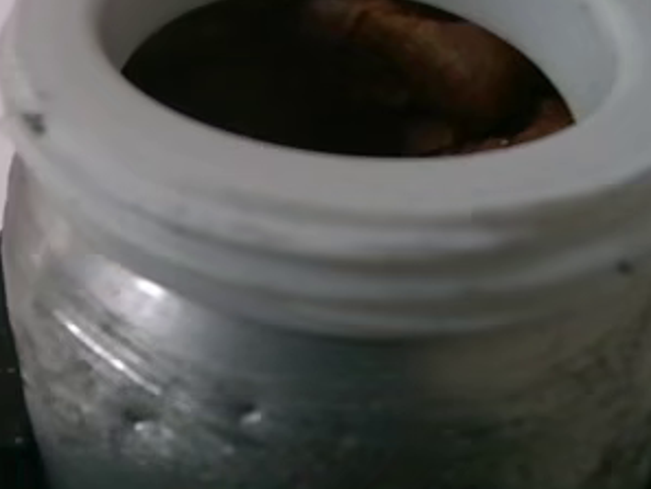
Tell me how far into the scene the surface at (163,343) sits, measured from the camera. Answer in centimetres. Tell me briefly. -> I'd estimate 5.4 cm.
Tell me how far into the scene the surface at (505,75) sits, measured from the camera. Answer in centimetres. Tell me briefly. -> I'd estimate 6.7 cm.
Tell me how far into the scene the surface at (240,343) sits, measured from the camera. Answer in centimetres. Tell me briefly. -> I'd estimate 5.3 cm.
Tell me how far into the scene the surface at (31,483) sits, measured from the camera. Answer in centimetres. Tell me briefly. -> I'd estimate 6.1 cm.
